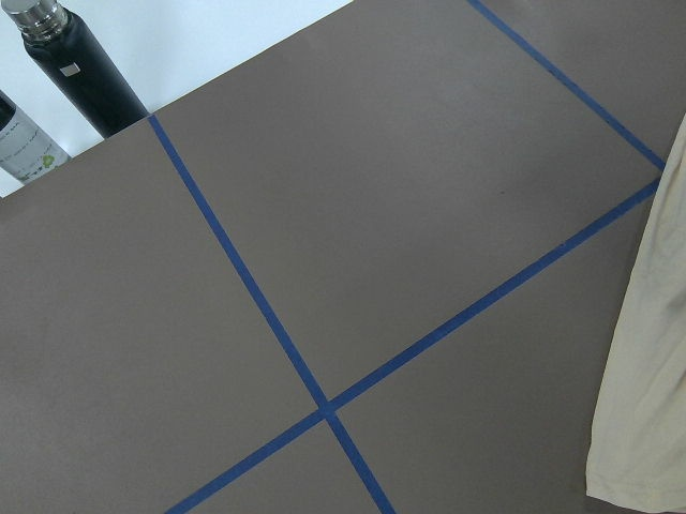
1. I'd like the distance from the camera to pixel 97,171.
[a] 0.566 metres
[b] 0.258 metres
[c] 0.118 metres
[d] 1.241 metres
a
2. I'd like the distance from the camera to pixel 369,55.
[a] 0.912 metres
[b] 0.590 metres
b
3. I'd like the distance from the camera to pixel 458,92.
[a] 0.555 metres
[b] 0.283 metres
a
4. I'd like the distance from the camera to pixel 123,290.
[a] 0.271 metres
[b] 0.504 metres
b
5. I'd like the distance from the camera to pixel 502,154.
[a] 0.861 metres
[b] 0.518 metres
b
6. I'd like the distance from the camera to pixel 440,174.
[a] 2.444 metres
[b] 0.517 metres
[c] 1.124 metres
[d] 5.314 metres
b
